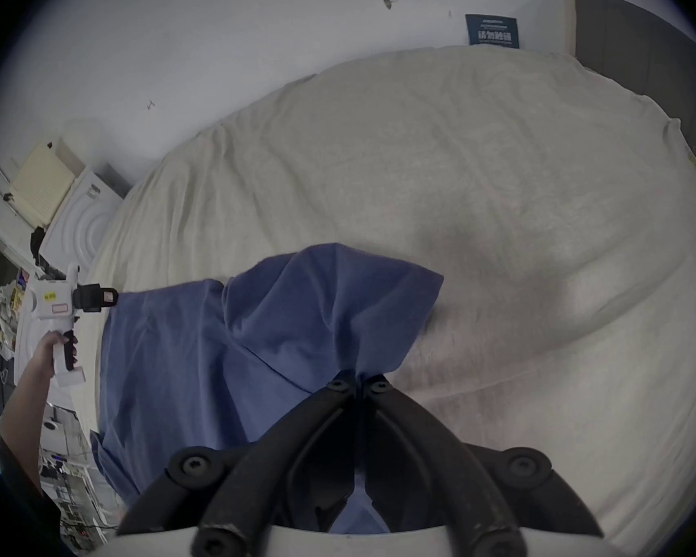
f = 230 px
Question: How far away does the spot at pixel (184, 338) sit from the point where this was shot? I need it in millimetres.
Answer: 198 millimetres.

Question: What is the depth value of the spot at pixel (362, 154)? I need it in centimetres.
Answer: 22.9 centimetres.

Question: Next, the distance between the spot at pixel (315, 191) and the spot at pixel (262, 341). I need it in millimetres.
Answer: 153 millimetres.

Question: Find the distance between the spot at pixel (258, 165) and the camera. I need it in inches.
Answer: 11.6 inches.

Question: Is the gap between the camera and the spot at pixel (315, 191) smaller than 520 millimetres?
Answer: Yes.

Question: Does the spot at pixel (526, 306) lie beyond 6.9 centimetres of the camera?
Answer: Yes.

